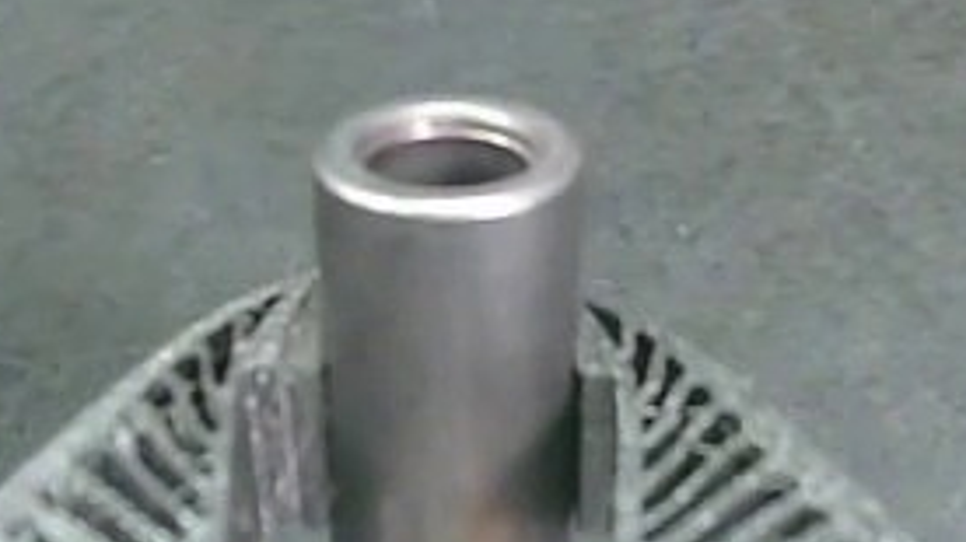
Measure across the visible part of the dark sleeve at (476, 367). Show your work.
True span ≈ 1.9 cm
Edges: (327, 367), (575, 367)
Span in pixels = 575 − 327 = 248 px
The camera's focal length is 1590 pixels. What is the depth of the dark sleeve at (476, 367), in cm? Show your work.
Distance from the camera = focal length × true span / span in pixels = 1590 × 1.9 / 248 = 12.2 cm
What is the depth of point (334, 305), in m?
0.117
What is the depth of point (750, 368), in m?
0.195
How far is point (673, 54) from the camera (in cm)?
20.6
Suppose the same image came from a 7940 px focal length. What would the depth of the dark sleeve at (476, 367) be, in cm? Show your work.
Distance from the camera = focal length × true span / span in pixels = 7940 × 1.9 / 248 = 60.8 cm
